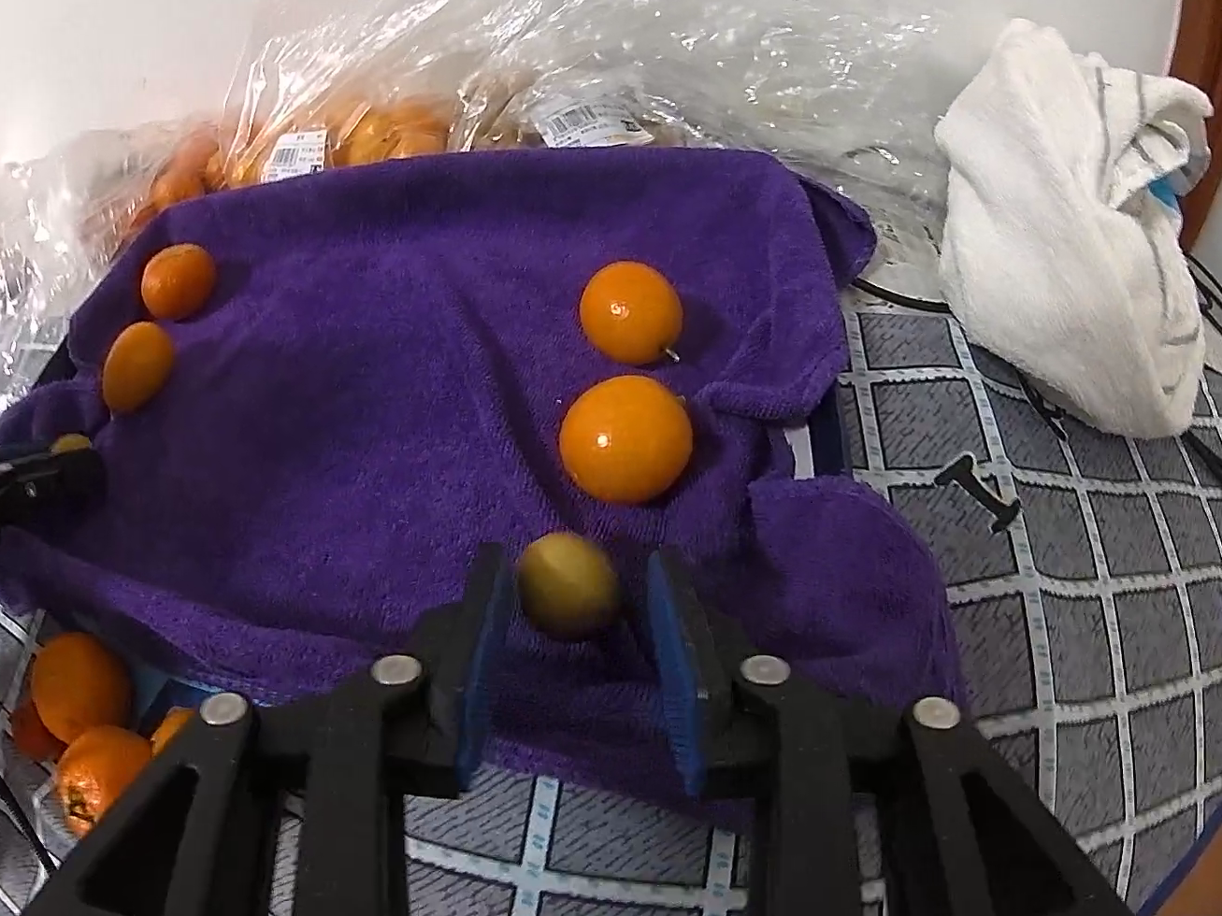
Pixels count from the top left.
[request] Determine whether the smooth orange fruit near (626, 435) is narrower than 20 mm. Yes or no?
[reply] No
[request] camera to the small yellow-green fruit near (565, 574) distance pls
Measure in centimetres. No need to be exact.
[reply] Looks like 11 cm.
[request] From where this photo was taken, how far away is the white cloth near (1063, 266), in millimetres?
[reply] Close to 134 mm.
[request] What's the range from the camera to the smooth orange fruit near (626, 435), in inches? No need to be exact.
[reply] Looks like 6 in.
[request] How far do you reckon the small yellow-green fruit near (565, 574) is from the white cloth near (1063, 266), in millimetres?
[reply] Around 181 mm, point to point.
